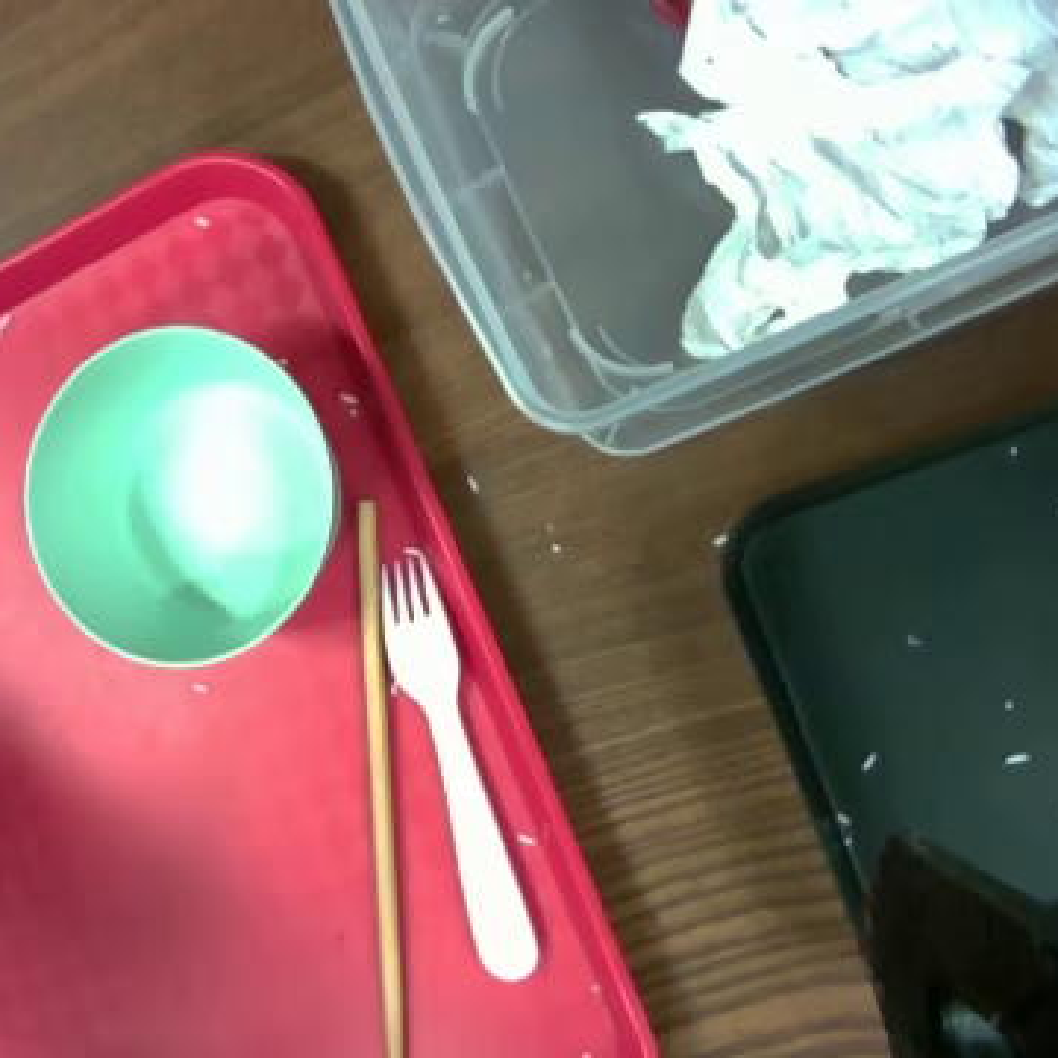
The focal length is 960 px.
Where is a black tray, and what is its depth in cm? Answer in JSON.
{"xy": [906, 571], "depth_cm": 32.0}
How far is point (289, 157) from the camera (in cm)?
37.6
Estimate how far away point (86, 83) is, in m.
0.398
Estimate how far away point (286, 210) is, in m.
0.366
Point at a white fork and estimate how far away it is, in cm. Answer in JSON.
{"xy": [424, 656], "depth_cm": 35.2}
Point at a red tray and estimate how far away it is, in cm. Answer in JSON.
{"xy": [136, 794], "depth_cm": 39.2}
